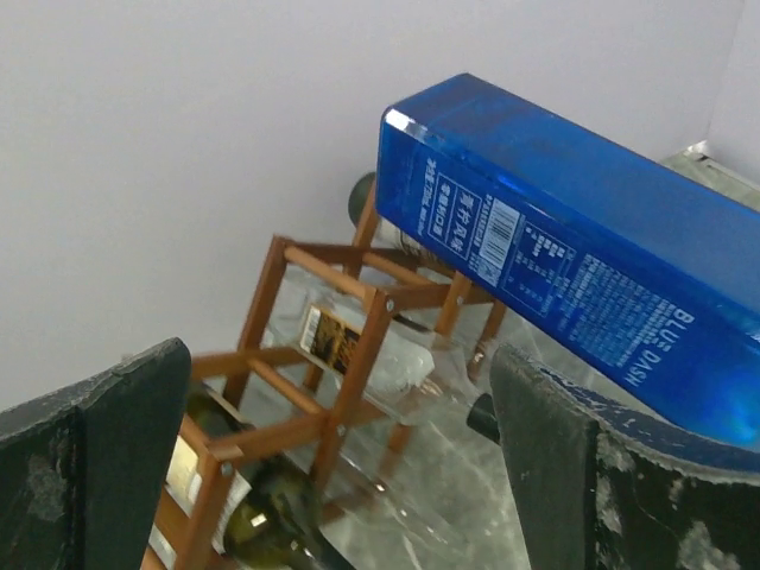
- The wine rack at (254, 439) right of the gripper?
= no
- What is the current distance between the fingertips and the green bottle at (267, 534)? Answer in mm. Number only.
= 249
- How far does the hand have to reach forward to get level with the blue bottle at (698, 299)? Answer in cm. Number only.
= 2.0
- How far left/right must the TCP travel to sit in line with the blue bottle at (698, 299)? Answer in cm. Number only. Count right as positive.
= 11.5
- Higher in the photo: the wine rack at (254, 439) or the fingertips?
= the fingertips
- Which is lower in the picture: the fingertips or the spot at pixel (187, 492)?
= the spot at pixel (187, 492)
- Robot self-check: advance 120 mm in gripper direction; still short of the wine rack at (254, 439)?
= no
